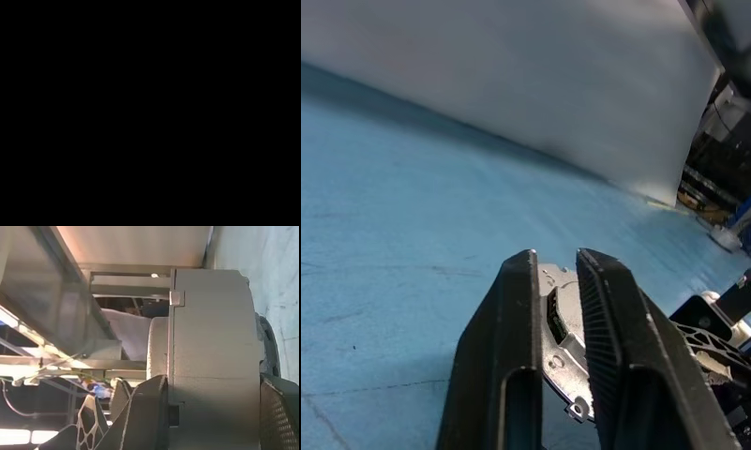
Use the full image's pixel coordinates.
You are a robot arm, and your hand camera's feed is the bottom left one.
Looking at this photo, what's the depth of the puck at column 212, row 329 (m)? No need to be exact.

approx. 0.09 m

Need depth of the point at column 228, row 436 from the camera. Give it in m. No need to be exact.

approx. 0.09 m

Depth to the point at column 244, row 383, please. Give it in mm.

approx. 88 mm

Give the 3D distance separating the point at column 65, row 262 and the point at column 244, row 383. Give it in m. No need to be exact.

approx. 0.90 m

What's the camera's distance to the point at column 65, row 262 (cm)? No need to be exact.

approx. 92 cm

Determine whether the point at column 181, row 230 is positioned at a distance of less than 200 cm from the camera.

yes

